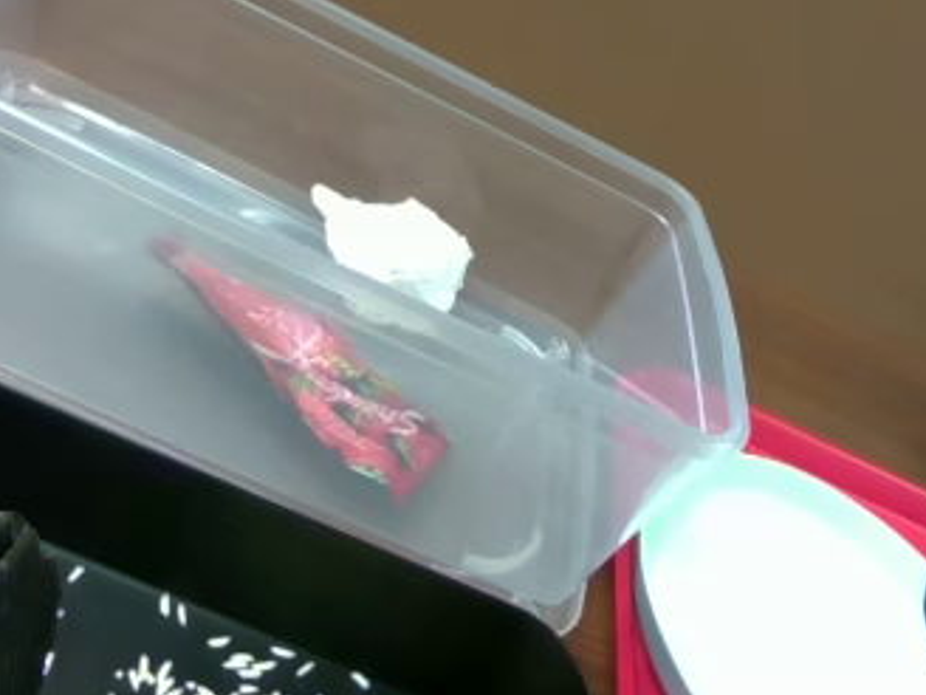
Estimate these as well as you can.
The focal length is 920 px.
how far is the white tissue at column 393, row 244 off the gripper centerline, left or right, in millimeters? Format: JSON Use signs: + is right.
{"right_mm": -41}
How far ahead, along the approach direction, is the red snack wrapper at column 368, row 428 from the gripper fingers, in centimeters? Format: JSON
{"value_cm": 15.6}
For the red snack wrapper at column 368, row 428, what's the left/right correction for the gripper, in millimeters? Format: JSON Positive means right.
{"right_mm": -38}
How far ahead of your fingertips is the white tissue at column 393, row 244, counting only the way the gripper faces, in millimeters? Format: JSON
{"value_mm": 266}
